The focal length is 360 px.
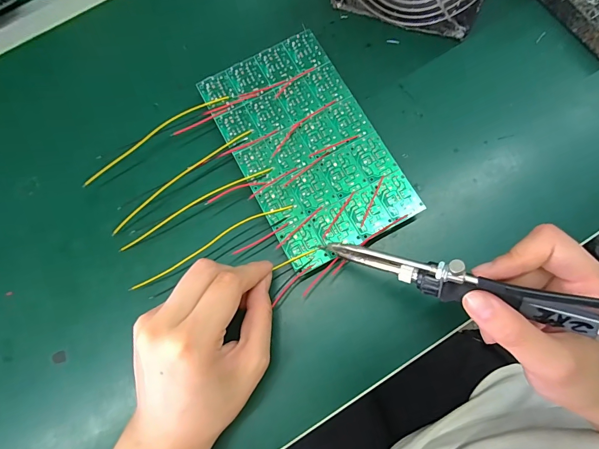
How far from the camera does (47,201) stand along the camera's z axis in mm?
281

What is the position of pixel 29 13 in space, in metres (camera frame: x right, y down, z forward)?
(-0.241, -0.188, 0.333)

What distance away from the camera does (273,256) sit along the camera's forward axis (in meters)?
0.268

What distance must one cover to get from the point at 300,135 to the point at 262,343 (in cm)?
15.3

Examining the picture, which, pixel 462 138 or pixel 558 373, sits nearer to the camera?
pixel 558 373

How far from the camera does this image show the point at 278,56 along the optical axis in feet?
0.958

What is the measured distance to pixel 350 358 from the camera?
24.8cm

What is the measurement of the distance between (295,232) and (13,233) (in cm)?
21.6

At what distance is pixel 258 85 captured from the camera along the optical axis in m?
0.287

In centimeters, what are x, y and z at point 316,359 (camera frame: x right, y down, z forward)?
(1.2, 9.4, 24.6)

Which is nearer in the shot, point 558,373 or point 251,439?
point 558,373

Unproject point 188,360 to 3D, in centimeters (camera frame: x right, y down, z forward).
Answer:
(-5.4, 6.7, 17.4)

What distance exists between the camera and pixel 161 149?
287mm

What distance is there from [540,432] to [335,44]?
0.358m

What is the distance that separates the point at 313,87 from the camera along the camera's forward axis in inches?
11.16

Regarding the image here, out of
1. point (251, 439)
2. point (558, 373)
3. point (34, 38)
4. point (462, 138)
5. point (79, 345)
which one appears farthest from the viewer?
point (34, 38)

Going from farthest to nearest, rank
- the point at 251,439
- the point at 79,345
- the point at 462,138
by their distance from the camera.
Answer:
1. the point at 462,138
2. the point at 79,345
3. the point at 251,439

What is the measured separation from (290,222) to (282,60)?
0.135 metres

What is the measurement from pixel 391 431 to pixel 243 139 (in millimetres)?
323

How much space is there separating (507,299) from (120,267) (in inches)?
10.06

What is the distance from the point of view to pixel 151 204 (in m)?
0.272

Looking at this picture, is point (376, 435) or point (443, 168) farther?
point (376, 435)

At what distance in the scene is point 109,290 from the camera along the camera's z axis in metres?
0.262
